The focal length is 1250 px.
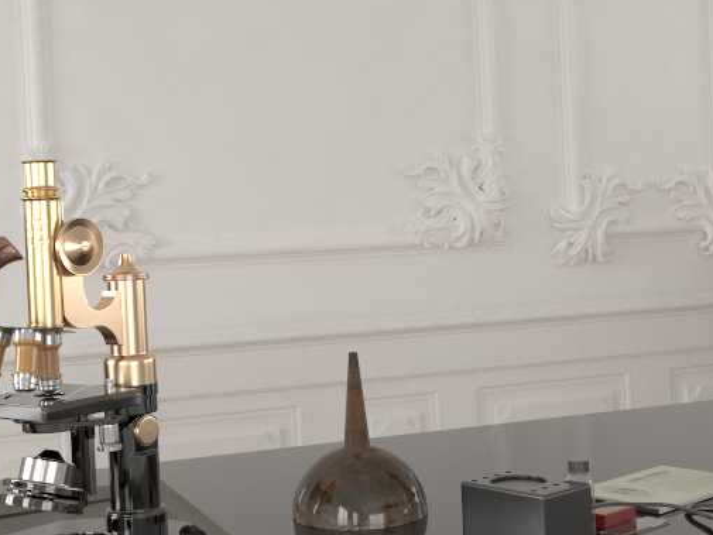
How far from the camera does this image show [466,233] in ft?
12.9

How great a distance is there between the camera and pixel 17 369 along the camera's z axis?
0.83 m

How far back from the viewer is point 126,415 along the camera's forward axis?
0.92 meters

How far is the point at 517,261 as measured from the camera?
406 cm

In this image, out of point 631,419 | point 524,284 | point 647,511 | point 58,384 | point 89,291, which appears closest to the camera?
point 58,384

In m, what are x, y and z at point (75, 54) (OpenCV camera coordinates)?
(-0.80, -0.61, 3.51)

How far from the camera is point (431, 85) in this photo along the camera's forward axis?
3.93 metres

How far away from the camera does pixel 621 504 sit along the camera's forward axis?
3.01 feet

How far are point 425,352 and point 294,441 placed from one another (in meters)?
0.50

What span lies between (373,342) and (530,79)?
1.01m

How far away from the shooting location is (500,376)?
403 cm

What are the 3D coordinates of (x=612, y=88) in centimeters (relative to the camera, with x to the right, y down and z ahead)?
(85, -60, 418)

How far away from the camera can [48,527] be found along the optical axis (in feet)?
3.12

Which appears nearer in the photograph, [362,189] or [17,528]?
[17,528]

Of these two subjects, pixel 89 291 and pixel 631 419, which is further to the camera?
pixel 89 291

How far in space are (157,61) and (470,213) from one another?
1.09 m

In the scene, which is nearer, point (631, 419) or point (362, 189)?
point (631, 419)

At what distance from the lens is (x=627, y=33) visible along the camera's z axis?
4.20 meters

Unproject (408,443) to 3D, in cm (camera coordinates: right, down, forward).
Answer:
(5, 19, 133)

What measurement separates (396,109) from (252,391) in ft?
3.22

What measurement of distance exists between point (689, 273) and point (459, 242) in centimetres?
90

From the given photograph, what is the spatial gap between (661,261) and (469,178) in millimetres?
790

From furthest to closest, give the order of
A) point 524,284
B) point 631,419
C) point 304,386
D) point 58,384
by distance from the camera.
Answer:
point 524,284, point 304,386, point 631,419, point 58,384
